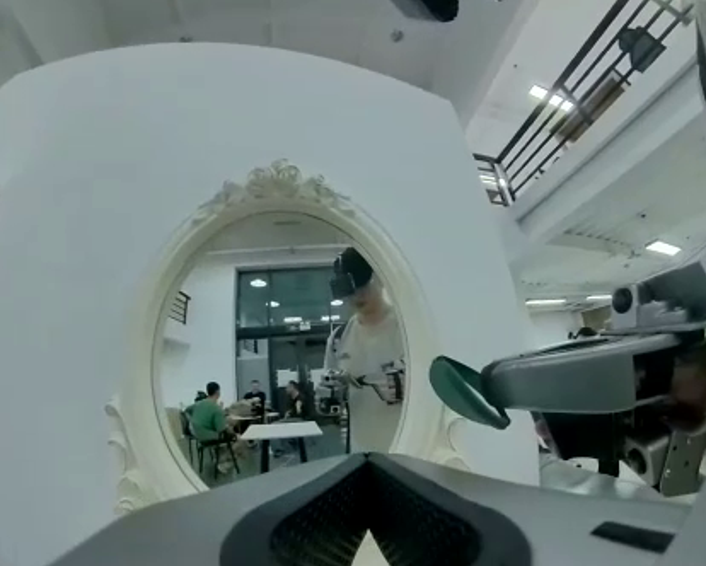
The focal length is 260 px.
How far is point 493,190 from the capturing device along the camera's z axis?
3.064 m

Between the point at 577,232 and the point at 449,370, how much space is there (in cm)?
429.7

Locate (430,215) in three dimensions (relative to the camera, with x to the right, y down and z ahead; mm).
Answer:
(165, -148, 540)

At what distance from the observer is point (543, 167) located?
8.652ft

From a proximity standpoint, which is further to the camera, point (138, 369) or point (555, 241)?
point (555, 241)

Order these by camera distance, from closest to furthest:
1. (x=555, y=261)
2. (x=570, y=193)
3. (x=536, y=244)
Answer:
(x=570, y=193), (x=536, y=244), (x=555, y=261)

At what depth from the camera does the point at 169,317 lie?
42.8 cm

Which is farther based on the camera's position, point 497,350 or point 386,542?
point 497,350

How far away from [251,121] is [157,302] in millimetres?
459

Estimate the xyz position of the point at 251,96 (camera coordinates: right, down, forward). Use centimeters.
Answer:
(-27.2, -50.6, 61.0)

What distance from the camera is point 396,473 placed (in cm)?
7.9

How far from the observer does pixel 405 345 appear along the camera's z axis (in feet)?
1.431

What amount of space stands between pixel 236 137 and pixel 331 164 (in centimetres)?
23.4

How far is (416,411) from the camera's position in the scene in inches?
14.67

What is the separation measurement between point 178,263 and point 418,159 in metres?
0.571

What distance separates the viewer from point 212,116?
1.854 ft

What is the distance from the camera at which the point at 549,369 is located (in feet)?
0.319

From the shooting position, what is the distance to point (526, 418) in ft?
1.386

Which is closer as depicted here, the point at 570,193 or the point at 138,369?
the point at 138,369

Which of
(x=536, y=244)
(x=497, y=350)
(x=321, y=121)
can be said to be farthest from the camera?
(x=536, y=244)

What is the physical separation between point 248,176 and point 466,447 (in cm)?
64.1

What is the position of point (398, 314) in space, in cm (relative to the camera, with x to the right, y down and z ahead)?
(8.1, 5.6, 45.5)

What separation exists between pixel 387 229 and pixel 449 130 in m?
0.466
